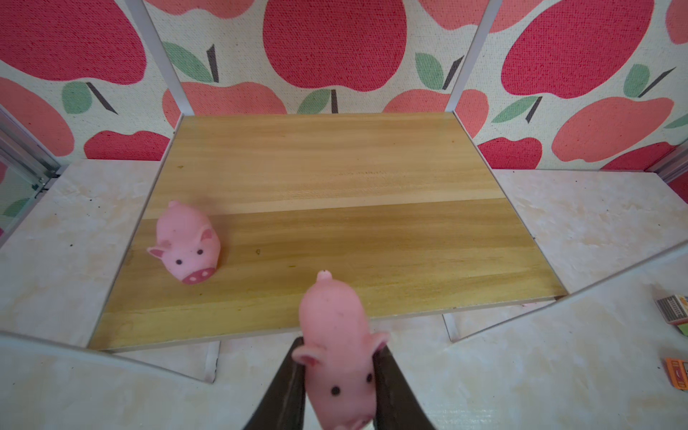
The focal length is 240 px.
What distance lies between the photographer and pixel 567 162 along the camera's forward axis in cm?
50.2

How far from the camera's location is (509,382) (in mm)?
272

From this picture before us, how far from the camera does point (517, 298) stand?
0.158m

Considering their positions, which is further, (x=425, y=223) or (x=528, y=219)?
(x=528, y=219)

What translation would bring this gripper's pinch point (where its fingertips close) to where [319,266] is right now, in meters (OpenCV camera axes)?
(-0.012, -0.016, 0.066)

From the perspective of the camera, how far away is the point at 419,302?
0.499ft

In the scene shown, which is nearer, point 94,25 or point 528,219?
point 94,25

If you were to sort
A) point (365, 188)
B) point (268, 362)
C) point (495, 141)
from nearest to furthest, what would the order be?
point (365, 188) → point (268, 362) → point (495, 141)

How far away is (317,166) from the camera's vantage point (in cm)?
21.3

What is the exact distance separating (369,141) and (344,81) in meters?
0.167

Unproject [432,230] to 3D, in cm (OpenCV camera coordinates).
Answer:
(7.1, 1.5, 18.2)

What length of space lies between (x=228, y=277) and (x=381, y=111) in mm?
338

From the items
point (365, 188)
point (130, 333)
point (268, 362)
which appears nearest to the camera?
point (130, 333)

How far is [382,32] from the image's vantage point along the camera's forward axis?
31.4 centimetres

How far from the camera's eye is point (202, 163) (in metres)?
0.207

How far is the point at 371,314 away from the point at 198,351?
0.234 meters

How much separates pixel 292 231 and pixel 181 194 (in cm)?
9.3

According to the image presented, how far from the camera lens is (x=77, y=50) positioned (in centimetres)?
30.5

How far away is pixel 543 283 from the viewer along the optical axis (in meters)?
0.165

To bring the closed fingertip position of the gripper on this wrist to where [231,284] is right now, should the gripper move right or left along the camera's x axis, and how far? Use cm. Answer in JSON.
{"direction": "left", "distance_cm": 6.6}

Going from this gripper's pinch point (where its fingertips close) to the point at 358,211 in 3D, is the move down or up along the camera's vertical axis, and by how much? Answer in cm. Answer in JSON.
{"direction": "up", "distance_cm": 4.9}

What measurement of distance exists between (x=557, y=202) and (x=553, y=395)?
0.985 ft

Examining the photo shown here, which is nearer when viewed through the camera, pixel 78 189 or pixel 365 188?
pixel 365 188

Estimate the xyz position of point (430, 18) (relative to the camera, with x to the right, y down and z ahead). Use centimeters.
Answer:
(11.7, -22.8, 30.8)

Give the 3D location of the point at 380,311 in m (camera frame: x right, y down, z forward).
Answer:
(0.026, 0.059, 0.147)

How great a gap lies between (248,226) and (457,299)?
0.487 ft

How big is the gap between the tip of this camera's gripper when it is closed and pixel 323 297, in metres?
0.019
